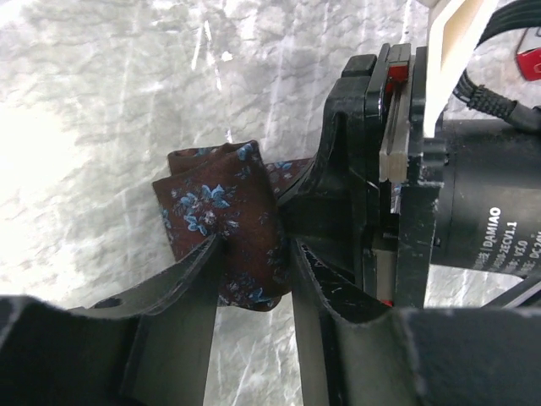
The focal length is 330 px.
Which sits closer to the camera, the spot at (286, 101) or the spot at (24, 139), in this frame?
The spot at (24, 139), by the look of it.

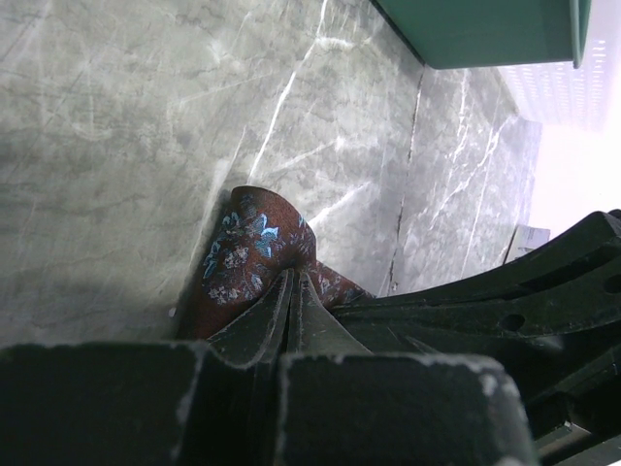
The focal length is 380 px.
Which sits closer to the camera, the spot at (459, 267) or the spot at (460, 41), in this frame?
The spot at (460, 41), by the look of it.

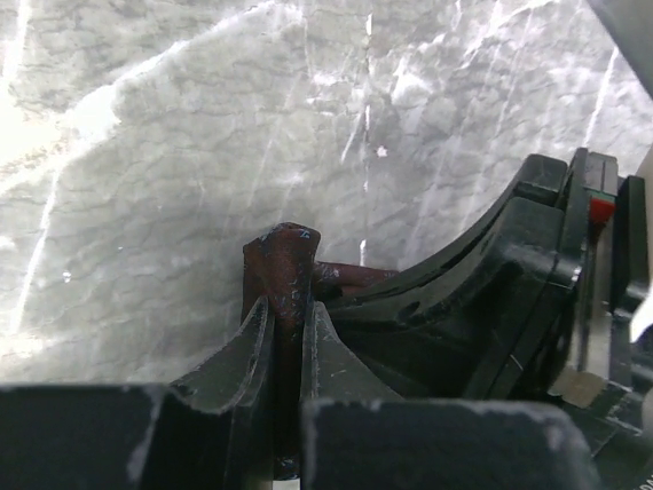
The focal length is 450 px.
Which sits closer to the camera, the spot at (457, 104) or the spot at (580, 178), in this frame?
The spot at (580, 178), by the look of it.

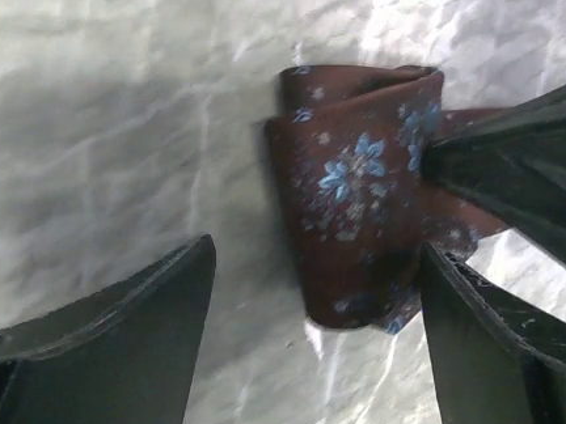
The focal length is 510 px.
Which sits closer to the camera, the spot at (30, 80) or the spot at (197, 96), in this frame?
The spot at (30, 80), by the look of it.

